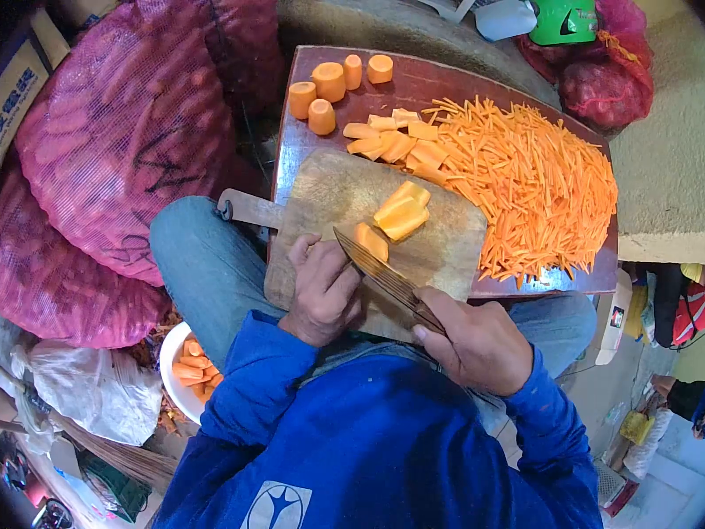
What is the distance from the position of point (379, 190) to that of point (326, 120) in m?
0.129

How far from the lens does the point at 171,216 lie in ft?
0.990

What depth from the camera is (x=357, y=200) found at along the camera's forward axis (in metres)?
0.368

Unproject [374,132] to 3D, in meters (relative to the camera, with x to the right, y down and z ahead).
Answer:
(0.031, -0.202, 0.379)

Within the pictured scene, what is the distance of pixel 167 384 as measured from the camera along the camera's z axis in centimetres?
62.5

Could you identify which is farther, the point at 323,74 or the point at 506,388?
the point at 323,74

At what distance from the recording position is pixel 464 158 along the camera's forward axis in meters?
0.375

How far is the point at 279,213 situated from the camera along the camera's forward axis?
361mm

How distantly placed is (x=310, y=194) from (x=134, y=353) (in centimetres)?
86.4

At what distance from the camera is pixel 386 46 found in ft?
1.902

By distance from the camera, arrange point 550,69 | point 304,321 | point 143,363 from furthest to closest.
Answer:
point 143,363
point 550,69
point 304,321

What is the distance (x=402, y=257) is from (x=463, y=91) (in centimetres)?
35.1

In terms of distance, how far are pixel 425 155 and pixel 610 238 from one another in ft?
1.952

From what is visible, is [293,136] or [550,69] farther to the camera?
[550,69]

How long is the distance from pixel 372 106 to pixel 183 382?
885mm

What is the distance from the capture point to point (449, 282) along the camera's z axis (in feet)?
1.265

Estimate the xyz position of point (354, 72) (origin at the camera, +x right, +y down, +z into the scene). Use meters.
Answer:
(-0.001, -0.293, 0.339)

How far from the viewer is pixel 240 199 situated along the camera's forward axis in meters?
0.361

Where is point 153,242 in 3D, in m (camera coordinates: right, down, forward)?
(-0.286, -0.032, 0.312)

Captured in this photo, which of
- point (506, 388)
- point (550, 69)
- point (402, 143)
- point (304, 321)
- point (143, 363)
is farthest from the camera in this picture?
point (143, 363)

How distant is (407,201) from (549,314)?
0.351 metres

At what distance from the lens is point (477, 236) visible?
1.277 ft
